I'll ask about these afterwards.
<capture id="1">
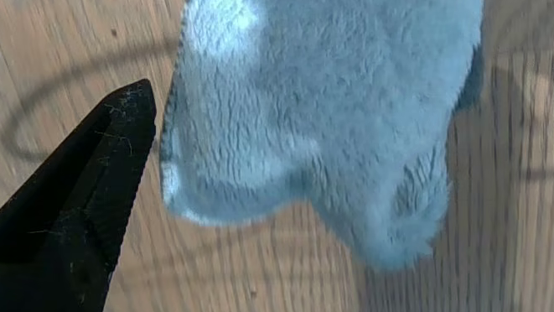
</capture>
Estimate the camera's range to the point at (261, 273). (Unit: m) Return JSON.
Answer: {"answer_m": 0.272}
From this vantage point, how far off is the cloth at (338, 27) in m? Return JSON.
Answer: {"answer_m": 0.114}
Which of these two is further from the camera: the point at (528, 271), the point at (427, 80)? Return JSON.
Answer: {"answer": "point at (528, 271)"}
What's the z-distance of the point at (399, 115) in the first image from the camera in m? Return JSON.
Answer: {"answer_m": 0.108}
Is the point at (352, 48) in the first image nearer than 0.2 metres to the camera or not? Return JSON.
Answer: {"answer": true}
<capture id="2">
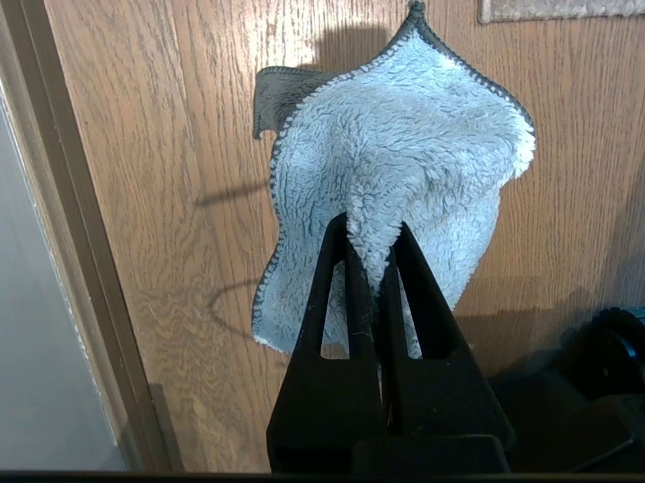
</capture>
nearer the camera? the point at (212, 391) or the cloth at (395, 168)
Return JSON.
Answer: {"answer": "cloth at (395, 168)"}
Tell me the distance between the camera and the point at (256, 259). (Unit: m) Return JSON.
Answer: {"answer_m": 0.506}
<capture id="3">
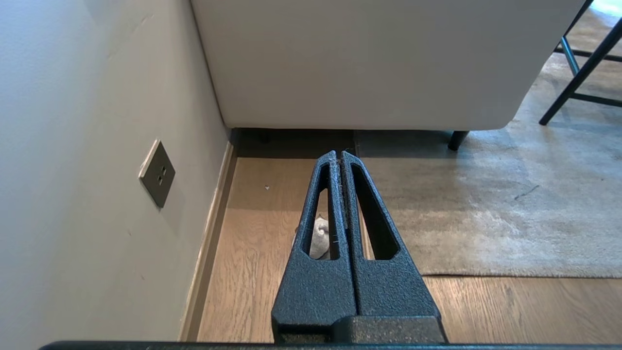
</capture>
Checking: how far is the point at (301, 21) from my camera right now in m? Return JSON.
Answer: {"answer_m": 0.689}
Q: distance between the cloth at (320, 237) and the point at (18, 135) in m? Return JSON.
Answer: {"answer_m": 0.562}
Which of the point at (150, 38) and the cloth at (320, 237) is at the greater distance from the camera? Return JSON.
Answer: {"answer": "cloth at (320, 237)"}
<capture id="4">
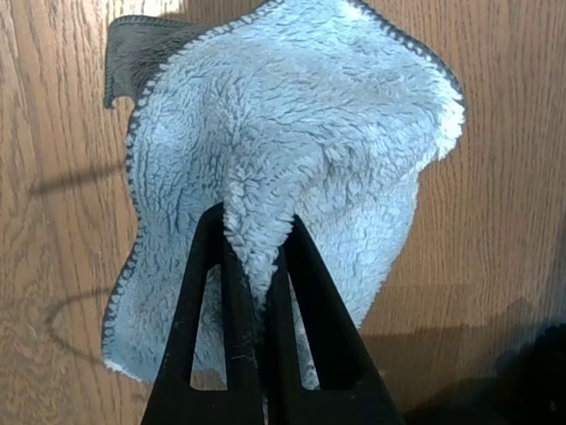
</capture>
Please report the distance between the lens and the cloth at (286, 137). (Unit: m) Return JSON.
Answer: {"answer_m": 0.130}
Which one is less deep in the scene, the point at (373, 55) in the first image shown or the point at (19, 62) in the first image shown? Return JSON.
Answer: {"answer": "point at (373, 55) in the first image shown"}
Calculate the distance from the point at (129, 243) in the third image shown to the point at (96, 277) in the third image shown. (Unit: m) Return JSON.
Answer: {"answer_m": 0.074}
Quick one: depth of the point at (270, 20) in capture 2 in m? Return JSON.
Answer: {"answer_m": 0.409}
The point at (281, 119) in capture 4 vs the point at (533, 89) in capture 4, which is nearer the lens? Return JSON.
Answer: {"answer": "point at (281, 119) in capture 4"}
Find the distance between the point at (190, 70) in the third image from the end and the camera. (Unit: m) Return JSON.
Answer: {"answer_m": 0.426}
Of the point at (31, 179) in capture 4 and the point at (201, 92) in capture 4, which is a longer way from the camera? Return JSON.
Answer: {"answer": "point at (31, 179) in capture 4"}
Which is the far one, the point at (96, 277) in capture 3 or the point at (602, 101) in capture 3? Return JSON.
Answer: {"answer": "point at (602, 101) in capture 3"}
